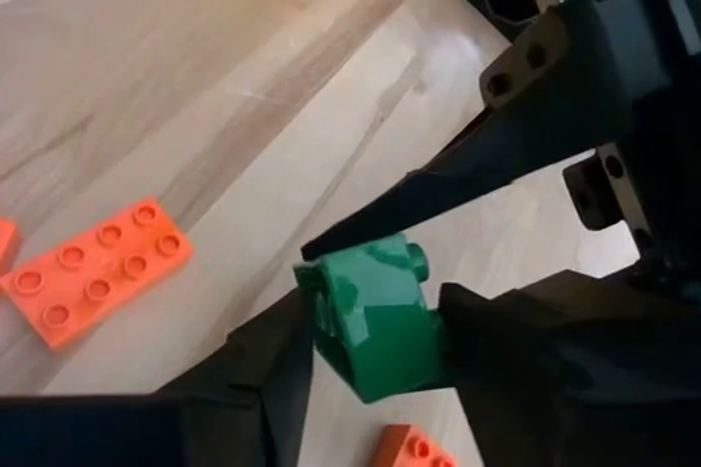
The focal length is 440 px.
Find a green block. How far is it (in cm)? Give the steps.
Location: (378, 331)
Endpoints: (355, 248), (397, 393)
Span in the image = √((397 - 355)² + (393 - 248)²) = 151 px
Actual span ≈ 3.5 cm
Distance from the camera = focal length · actual span / span in the image = 440 · 3.5 / 151 = 10.2 cm
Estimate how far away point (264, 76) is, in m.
0.257
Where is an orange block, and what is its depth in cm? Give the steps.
Location: (69, 286)
Endpoints: (75, 236), (122, 304)
Span in the image = √((122 - 75)² + (304 - 236)²) = 83 px
Actual span ≈ 3.1 cm
Distance from the camera = focal length · actual span / span in the image = 440 · 3.1 / 83 = 16.4 cm
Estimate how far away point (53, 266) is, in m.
0.157
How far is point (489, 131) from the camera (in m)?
0.098
